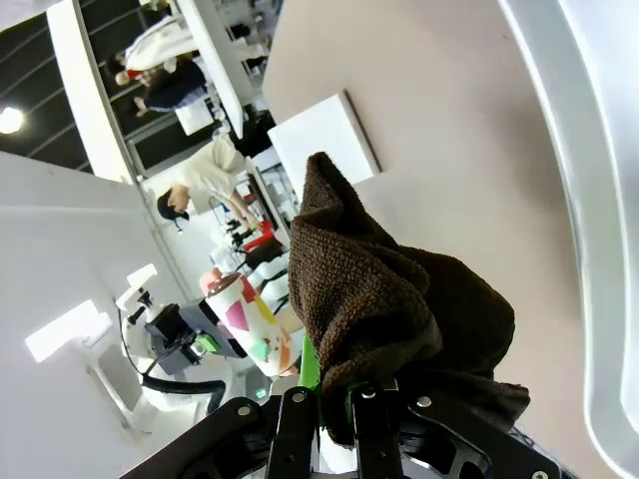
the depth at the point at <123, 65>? About 3279 mm
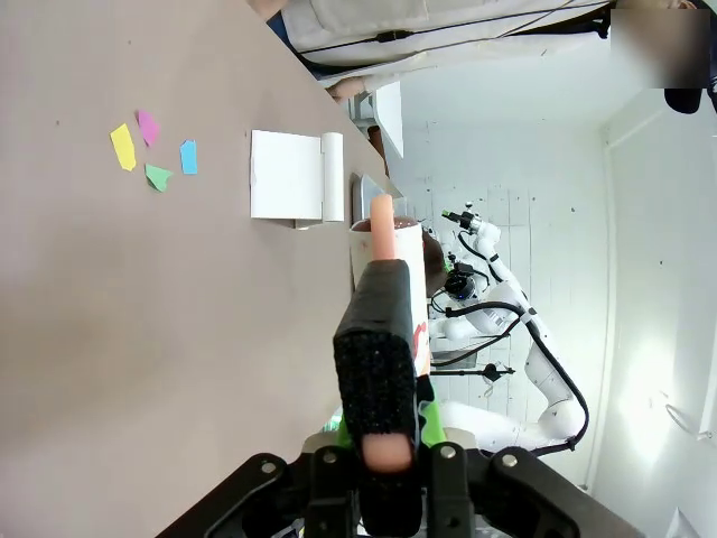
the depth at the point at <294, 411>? About 552 mm
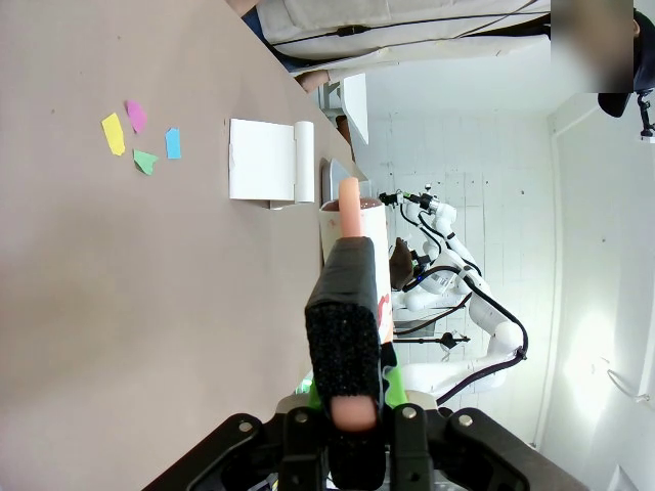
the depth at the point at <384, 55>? About 742 mm
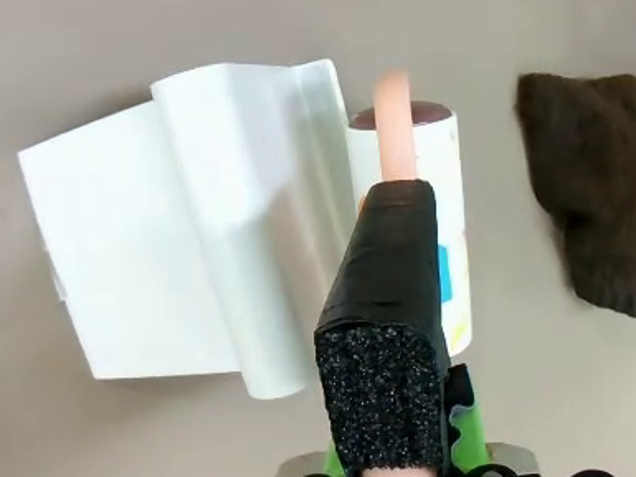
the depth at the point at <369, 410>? About 93 mm
